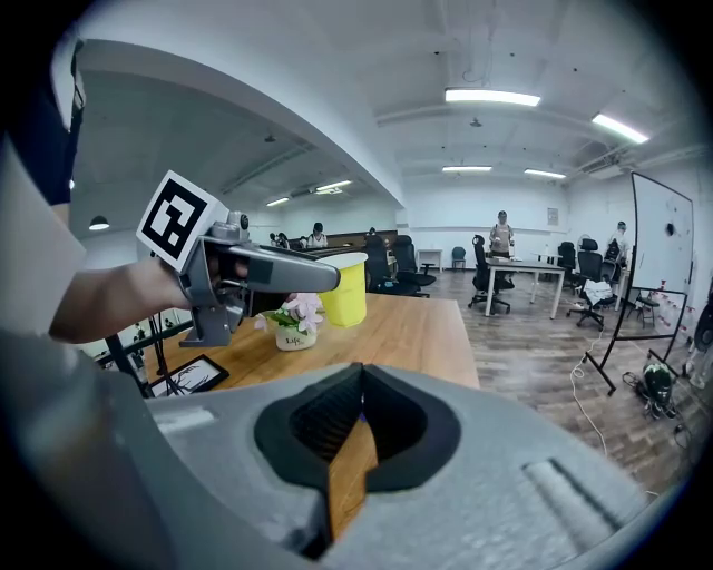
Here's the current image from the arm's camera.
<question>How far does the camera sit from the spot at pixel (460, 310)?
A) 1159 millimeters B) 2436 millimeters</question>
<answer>B</answer>
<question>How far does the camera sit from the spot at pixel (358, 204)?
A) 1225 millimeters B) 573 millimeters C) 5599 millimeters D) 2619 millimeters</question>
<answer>C</answer>
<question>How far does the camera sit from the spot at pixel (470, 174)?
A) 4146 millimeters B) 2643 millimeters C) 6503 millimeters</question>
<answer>A</answer>
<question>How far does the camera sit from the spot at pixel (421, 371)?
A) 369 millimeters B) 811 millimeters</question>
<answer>A</answer>
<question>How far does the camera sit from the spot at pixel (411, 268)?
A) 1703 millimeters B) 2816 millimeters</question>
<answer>B</answer>
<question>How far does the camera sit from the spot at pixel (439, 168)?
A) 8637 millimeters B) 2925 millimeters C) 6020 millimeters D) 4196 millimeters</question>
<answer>D</answer>
